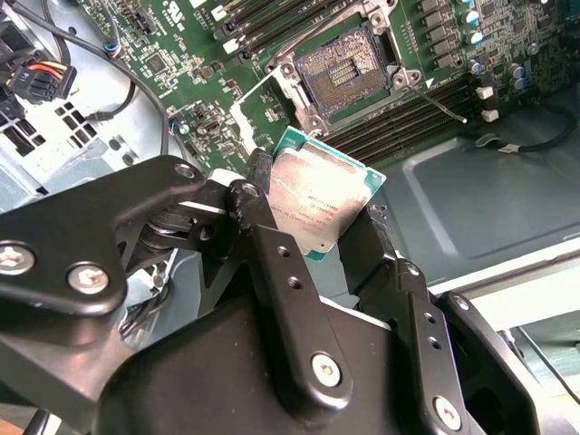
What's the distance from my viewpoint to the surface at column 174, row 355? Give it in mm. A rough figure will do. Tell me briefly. 61 mm.
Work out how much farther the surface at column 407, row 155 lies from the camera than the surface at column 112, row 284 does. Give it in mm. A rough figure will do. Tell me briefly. Just about 244 mm.
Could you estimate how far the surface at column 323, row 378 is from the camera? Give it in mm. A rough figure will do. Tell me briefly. Roughly 63 mm from the viewpoint.
